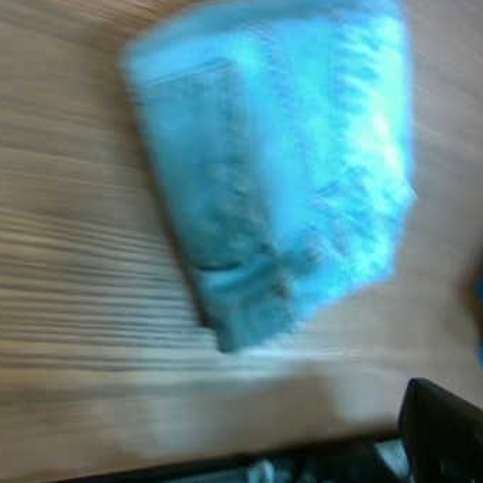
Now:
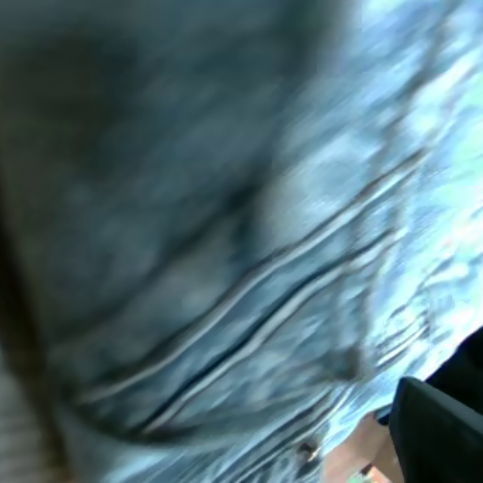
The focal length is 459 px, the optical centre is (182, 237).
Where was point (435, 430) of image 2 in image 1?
on the gripper
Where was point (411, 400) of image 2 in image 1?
on the gripper
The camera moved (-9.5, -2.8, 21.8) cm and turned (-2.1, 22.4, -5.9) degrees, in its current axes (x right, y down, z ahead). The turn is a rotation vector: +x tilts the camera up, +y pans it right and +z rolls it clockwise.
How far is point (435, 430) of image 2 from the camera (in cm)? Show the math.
Same point in image 1: it moves with the camera, so can't triangulate
Depth ≈ 7.9 cm
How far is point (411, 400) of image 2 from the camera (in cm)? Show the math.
Same point in image 1: it moves with the camera, so can't triangulate
Depth ≈ 8.8 cm
